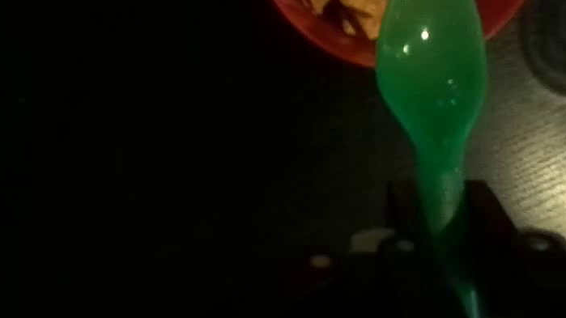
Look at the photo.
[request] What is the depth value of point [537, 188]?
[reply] about 29.8 cm
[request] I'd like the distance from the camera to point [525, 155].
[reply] about 29.3 cm
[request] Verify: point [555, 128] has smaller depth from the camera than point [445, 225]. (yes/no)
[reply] no
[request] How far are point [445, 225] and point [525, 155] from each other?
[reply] about 16.7 cm
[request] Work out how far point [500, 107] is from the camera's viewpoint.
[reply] about 28.6 cm
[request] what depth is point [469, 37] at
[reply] about 15.1 cm
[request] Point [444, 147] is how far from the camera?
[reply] about 15.0 cm
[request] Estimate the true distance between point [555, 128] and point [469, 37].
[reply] about 16.6 cm
